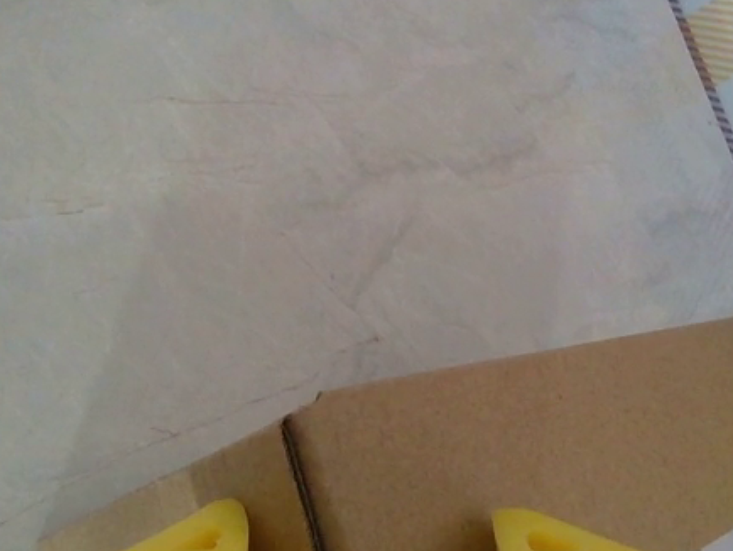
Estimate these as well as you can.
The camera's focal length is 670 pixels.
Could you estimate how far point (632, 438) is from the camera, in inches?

5

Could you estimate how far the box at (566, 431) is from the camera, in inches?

4

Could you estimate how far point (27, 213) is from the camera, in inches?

8

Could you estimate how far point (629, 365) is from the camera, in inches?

5

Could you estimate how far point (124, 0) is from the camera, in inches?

10

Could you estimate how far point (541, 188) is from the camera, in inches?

16

